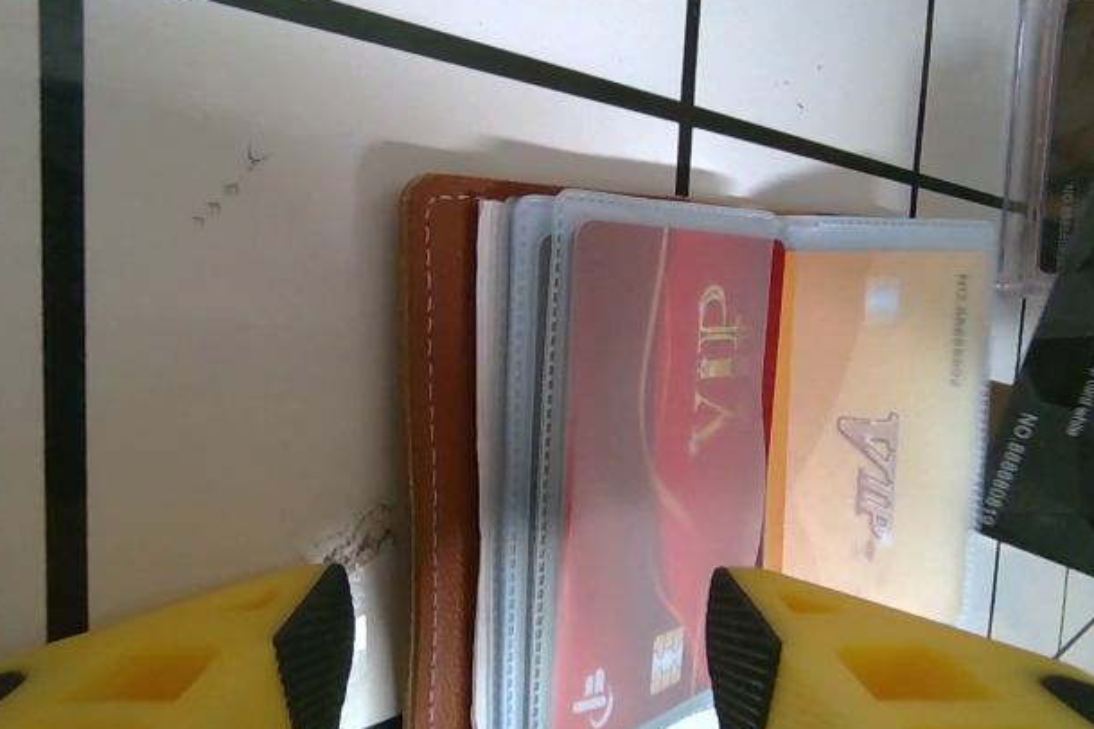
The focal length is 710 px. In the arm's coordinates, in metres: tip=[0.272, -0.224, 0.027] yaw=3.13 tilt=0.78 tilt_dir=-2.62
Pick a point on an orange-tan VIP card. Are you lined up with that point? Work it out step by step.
Orange-tan VIP card: at (864, 316)
Spot straight below the gripper: (483, 573)
Offset right in the image ≈ 0.092 m
Offset up in the image ≈ 0.033 m
Image right, in the arm's axes = (cos(yaw), sin(yaw)) = (cos(3.13), sin(3.13)) = (-1.000, 0.012)
Image up, in the arm's axes = (-sin(yaw), cos(yaw)) = (-0.012, -1.000)
Move = offset right * image right + offset up * image up = 0.092 * (-1.000, 0.012) + 0.033 * (-0.012, -1.000) = (-0.092, -0.032) m
Target = tip + move = (0.272, -0.224) + (-0.092, -0.032) = (0.180, -0.256) m
Length of the move = sqrt((-0.092)^2 + (-0.032)^2) = 0.097 m
Lined up (within 0.02 m)? 0.097 >= 0.02, so no
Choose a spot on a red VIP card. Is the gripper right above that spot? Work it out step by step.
Red VIP card: at (663, 471)
Spot straight below the gripper: (483, 573)
Offset right in the image ≈ 0.034 m
Offset up in the image ≈ 0.009 m
Image right, in the arm's axes = (cos(yaw), sin(yaw)) = (cos(3.13), sin(3.13)) = (-1.000, 0.012)
Image up, in the arm's axes = (-sin(yaw), cos(yaw)) = (-0.012, -1.000)
Move = offset right * image right + offset up * image up = 0.034 * (-1.000, 0.012) + 0.009 * (-0.012, -1.000) = (-0.034, -0.009) m
Target = tip + move = (0.272, -0.224) + (-0.034, -0.009) = (0.238, -0.233) m
Length of the move = sqrt((-0.034)^2 + (-0.009)^2) = 0.035 m
Lined up (within 0.02 m)? 0.035 >= 0.02, so no
